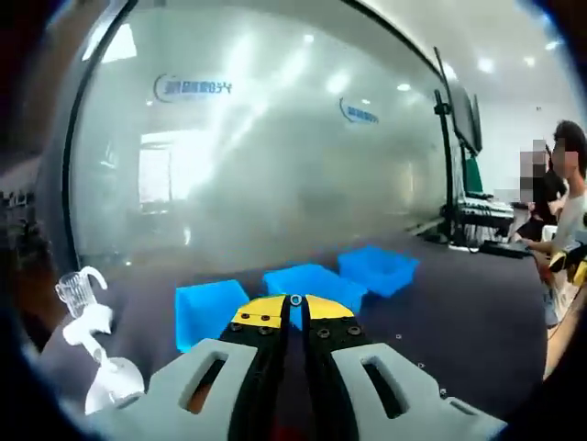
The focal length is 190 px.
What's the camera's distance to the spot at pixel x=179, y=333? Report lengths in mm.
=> roughly 166 mm
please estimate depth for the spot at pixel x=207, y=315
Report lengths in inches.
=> roughly 11.2 in
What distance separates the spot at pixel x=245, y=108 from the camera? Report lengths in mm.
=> roughly 493 mm
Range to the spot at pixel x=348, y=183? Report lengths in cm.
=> roughly 69.7 cm
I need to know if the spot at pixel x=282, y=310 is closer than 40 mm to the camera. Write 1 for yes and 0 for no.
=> 0
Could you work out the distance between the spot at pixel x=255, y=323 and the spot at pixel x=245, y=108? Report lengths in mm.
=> roughly 562 mm
